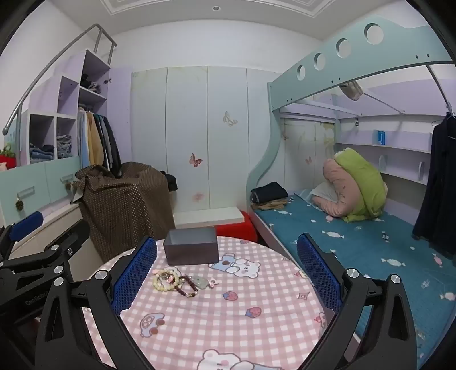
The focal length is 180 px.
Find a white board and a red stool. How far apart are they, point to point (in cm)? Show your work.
White board: pixel (227, 84), depth ≈ 154.8 cm
Red stool: pixel (244, 230), depth ≈ 152.4 cm
Gap across the image ≈ 143.1 cm
Depth gap = 154.8 − 152.4 = 2.4 cm
Straight-line distance = √(gap across the image² + depth gap²) = √(143.1² + 2.4²) = 143.1 cm
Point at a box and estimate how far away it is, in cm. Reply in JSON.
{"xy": [185, 246], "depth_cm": 42.9}
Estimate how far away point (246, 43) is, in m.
1.469
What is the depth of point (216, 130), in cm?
164.3
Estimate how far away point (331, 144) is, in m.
1.841
